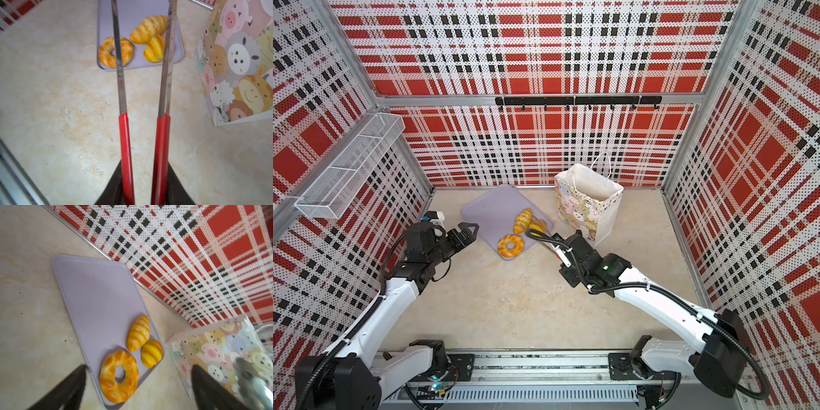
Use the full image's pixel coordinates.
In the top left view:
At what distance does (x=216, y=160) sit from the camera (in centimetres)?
25.9

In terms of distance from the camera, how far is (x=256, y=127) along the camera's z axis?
26.8 cm

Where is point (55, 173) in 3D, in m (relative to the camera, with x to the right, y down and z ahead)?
(-0.193, 0.158, 0.290)

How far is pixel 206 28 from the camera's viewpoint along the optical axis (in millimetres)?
258

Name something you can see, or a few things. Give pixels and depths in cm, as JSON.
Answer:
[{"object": "rolls", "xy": [147, 29], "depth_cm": 33.6}]

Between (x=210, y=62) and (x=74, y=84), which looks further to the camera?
(x=74, y=84)

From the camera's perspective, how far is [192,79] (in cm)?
32.1

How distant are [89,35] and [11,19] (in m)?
0.369

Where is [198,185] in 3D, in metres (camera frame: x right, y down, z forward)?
(0.138, 0.173, 0.250)

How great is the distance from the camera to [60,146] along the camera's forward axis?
0.307 meters

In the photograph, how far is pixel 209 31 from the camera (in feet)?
0.793

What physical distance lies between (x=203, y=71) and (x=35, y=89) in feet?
1.611

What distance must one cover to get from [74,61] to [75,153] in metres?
0.261

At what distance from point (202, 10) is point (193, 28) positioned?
0.292 feet

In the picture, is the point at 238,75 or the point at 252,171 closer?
the point at 238,75

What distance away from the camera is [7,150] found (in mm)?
318

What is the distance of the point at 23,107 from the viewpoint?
35.0 cm

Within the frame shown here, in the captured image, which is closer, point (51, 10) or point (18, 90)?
point (18, 90)
